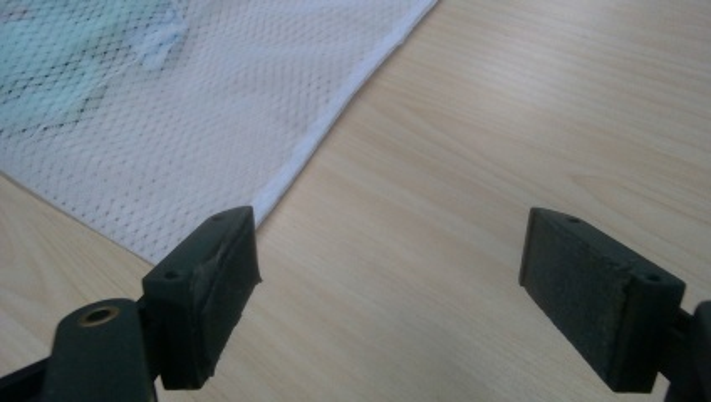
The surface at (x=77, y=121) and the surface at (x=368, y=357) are 225mm apart.
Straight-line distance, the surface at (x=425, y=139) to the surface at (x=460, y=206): 44mm.
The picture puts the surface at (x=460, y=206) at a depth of 176mm.
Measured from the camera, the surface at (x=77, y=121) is 225mm away.
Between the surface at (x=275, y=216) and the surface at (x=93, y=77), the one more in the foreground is the surface at (x=275, y=216).
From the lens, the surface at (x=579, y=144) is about 189mm away.
